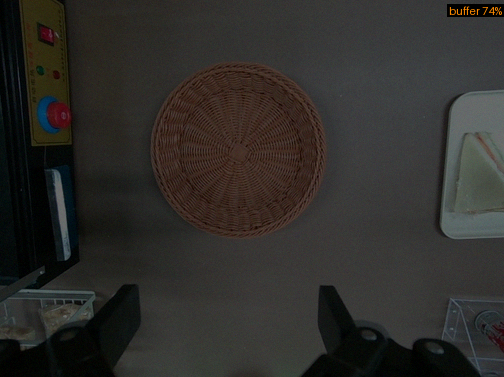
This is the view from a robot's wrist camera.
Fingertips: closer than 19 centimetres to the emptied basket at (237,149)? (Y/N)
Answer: N
